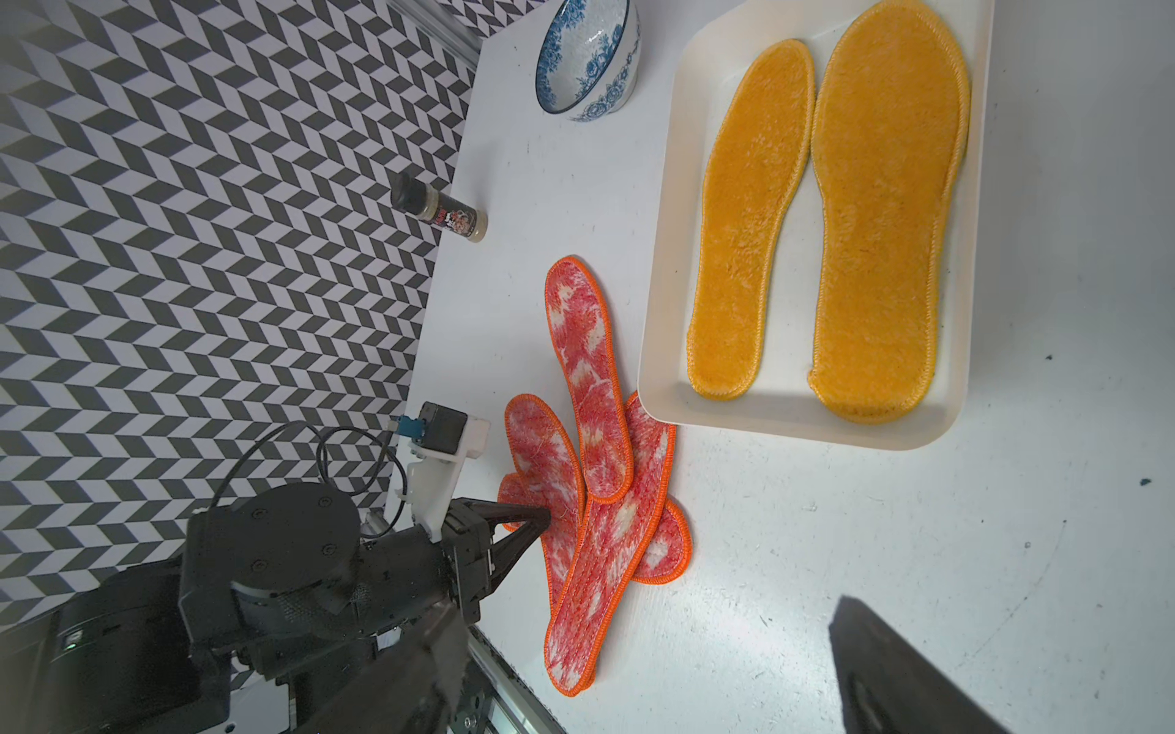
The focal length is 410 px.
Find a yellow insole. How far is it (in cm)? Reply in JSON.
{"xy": [760, 146], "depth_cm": 28.6}
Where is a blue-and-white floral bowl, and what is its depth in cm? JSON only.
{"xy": [589, 54], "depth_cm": 41.4}
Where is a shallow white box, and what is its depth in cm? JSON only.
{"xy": [781, 408], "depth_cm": 26.2}
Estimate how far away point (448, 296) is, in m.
0.574
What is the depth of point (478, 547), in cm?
30.8
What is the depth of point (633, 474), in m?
0.322
